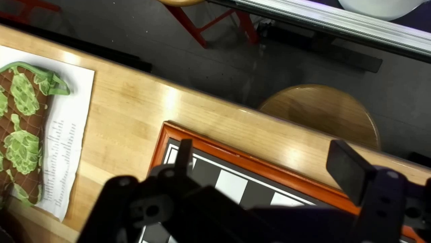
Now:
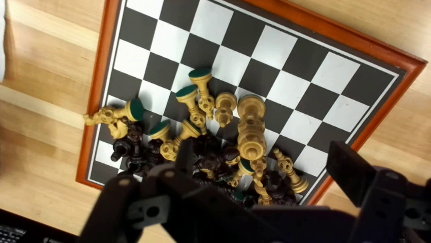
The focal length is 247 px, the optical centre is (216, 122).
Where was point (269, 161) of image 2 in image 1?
out of view
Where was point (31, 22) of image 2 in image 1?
[96, 178]
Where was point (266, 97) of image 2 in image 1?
out of view
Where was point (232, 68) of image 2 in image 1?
hidden
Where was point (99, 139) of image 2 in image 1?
out of view
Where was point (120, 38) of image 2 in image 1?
hidden
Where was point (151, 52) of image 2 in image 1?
hidden
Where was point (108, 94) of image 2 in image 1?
[145, 240]
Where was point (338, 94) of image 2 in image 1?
out of view
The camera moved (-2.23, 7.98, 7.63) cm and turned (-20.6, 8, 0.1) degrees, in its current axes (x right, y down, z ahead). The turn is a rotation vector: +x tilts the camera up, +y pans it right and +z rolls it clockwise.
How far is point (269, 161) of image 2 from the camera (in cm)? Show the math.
Match in image 1: out of view, so can't triangulate
Estimated depth ≈ 35.5 cm
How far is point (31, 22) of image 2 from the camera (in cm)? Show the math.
Match in image 1: (96, 178)
Lens distortion: small
With the camera's turn undone = (96, 178) rotated by (20.6, -8, -0.1) degrees = (52, 89)
Parallax in y = 89 − 22 = 67 px
Pixels from centre = 89 − 122 = -33 px
Depth = (focal length × move down − pixels from centre × move ahead) / parallax = (247 × 7.98 − (-33) × 7.63) / 67 = (1971.06 − (-251.79)) / 67 = 2222.85 / 67 = 33.2 cm
